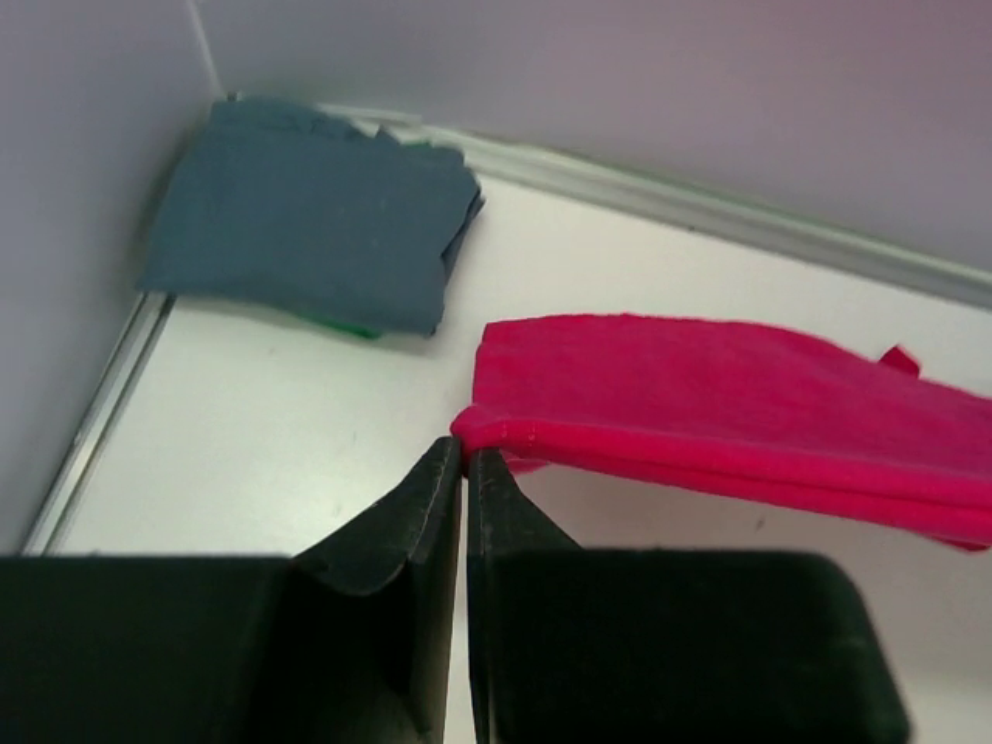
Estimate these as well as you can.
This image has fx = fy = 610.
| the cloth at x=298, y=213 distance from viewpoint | 0.54 metres. |
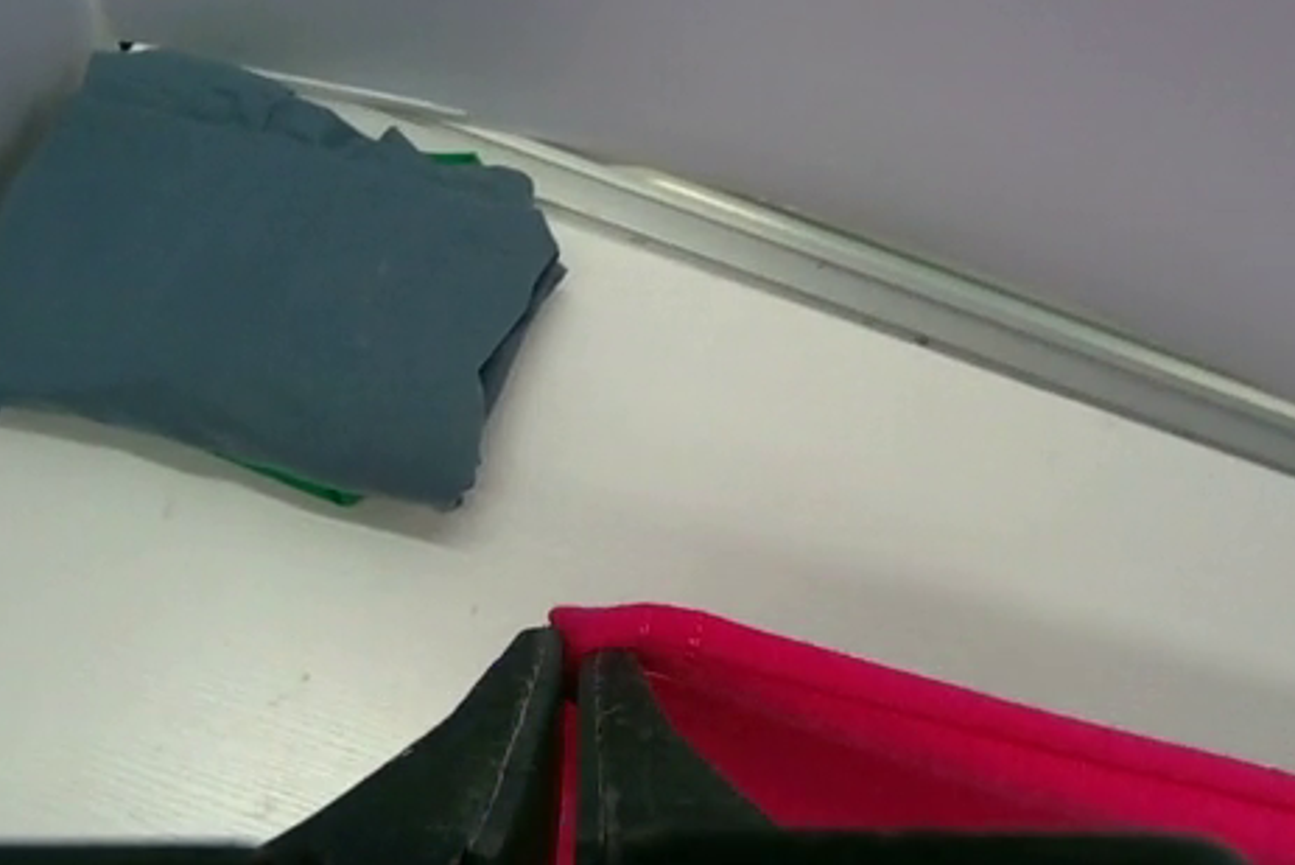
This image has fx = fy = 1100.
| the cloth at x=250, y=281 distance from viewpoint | 0.55 metres. |
